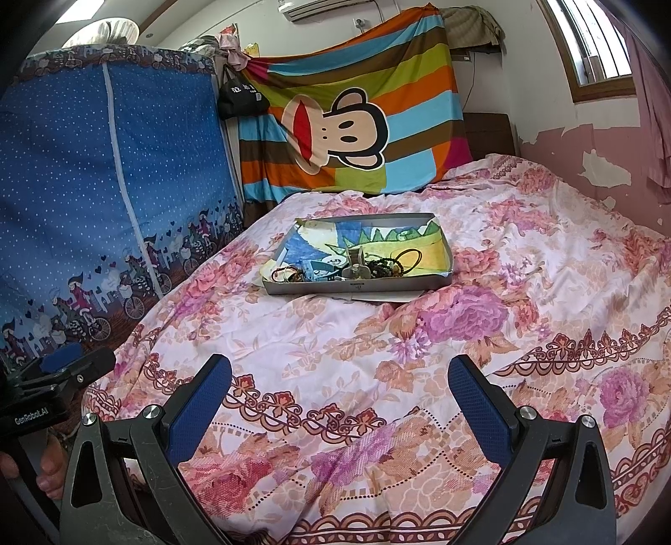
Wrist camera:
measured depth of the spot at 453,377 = 3.9 inches
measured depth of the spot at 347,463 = 6.8 inches
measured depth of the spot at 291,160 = 57.4 inches
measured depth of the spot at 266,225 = 30.3 inches
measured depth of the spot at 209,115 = 44.8 inches
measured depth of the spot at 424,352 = 11.7 inches
